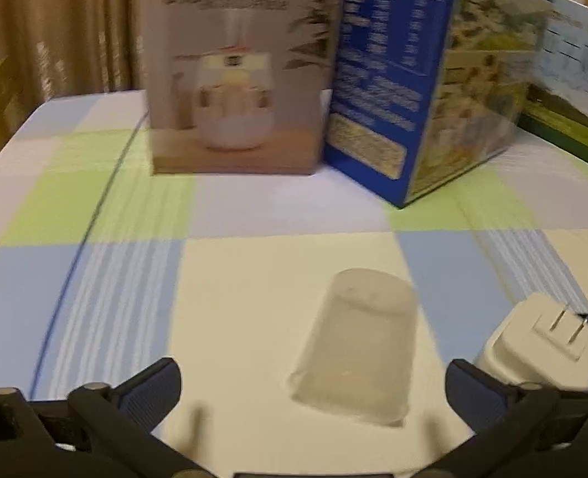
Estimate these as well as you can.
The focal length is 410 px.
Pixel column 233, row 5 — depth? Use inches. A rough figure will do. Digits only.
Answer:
10
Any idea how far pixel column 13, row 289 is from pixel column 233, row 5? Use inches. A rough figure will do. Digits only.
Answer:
9
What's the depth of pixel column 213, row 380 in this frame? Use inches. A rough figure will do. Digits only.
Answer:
8
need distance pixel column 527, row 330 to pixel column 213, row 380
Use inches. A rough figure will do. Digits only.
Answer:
6
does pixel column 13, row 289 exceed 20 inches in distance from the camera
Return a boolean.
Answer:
false
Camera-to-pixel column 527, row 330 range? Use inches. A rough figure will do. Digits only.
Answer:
7
